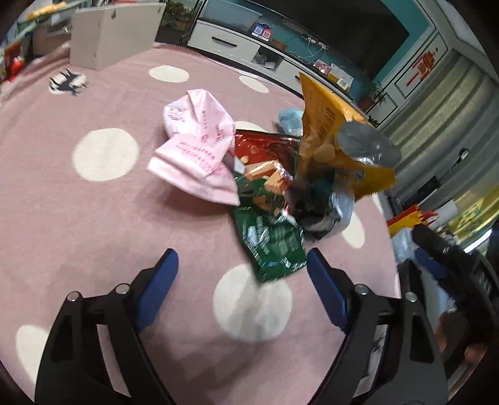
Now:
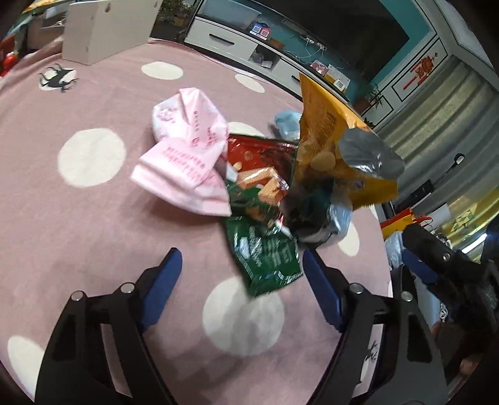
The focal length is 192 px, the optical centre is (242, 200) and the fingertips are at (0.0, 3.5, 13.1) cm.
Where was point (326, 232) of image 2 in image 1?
[330, 221]
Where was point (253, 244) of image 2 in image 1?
[260, 232]
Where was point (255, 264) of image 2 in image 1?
[263, 252]
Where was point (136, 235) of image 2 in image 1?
[151, 225]
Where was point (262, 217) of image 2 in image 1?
[268, 206]
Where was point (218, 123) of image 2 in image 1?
[225, 120]
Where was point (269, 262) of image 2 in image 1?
[276, 250]
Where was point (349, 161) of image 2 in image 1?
[350, 154]
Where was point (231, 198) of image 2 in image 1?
[239, 189]
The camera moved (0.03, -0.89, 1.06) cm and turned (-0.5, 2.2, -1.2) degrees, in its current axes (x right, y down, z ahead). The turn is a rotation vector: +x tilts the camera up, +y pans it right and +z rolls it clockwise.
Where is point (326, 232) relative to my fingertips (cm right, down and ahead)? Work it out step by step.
Match in image 1: (330, 221)
Lens distortion: too large to triangulate
Depth by eye ≈ 15.0 cm
Right of the camera ≈ 7.1 cm
Down from the camera ≈ 2.7 cm
Offset = (right, down, depth) - fingertips = (7.1, 2.7, 15.0) - (0.0, 3.5, 13.1) = (7.1, -0.8, 1.9) cm
Is that point where the fingertips would close? no
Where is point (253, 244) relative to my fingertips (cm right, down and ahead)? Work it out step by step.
Match in image 1: (260, 232)
Lens distortion: small
Corrected for the turn = (260, 232) rotated by (0.5, -2.2, 1.2) degrees = (252, 230)
Parallax in y = 230 - 244 = -14 px
Pixels from centre = 230 - 200 = 30 px
Depth = (focal length × move down - pixels from centre × move ahead) / parallax = (192 × (-0.89) - 30 × 1.06) / (-14) = (-170.88 - 31.8) / (-14) = -202.68 / (-14) = 14.5 cm
Right of the camera = (x - centre x) × depth / focal length = (253 - 242) × 14.5 / 192 = 0.8 cm
Down from the camera = (y - centre y) × depth / focal length = (244 - 200) × 14.5 / 192 = 3.3 cm
Offset = (right, down, depth) - fingertips = (0.8, 3.3, 14.5) - (0.0, 3.5, 13.1) = (0.8, -0.2, 1.4) cm
Is that point where the fingertips would close? maybe
